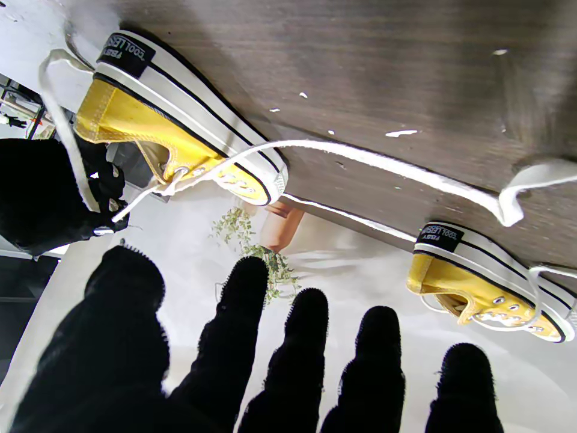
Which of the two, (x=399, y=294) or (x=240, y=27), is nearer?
(x=240, y=27)

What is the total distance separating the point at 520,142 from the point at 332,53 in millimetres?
81

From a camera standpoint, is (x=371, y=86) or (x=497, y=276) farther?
(x=497, y=276)

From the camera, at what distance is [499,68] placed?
0.100 metres

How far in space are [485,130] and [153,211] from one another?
89.7 cm

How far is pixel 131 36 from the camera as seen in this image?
18.5cm

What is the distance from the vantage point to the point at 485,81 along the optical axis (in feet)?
0.355

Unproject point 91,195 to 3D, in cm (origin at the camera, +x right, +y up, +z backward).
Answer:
(-16.0, 1.7, -26.1)

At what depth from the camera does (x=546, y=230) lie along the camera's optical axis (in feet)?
0.677

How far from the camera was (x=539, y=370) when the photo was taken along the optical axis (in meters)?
0.412

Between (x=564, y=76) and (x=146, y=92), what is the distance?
18.6 cm

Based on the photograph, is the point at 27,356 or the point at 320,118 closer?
the point at 320,118

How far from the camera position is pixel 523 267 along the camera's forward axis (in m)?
0.277

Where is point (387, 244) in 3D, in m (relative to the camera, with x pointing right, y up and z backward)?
(0.168, -0.049, -0.567)

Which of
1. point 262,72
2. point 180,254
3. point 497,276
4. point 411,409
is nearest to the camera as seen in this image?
point 262,72

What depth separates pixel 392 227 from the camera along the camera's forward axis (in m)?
0.434

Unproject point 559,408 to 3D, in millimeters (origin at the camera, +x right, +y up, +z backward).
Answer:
(326, -229, -389)

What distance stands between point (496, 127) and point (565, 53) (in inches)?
1.81

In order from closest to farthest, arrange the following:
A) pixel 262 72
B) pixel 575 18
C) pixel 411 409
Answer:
pixel 575 18
pixel 262 72
pixel 411 409

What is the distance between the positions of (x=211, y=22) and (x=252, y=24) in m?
0.027

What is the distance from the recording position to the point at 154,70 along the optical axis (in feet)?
0.623

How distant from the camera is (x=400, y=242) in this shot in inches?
19.70

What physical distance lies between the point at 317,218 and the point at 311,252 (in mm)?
70
